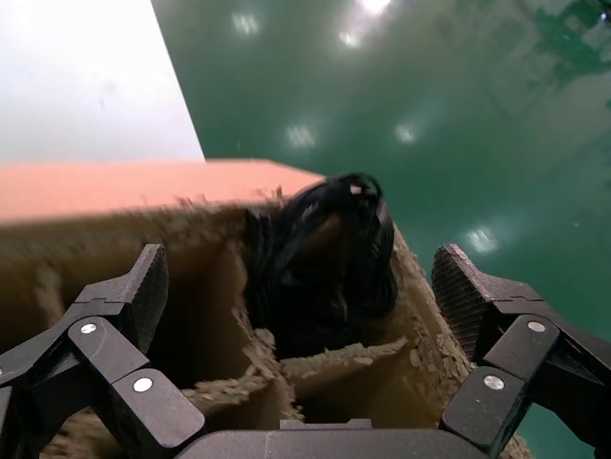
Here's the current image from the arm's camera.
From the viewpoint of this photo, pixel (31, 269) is 0.179m away.
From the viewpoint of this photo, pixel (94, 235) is 0.189m away.
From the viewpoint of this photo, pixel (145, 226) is 0.202m away.
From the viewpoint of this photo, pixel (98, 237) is 0.191m away.
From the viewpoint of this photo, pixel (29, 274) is 0.180m away.
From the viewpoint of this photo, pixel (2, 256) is 0.169m away.
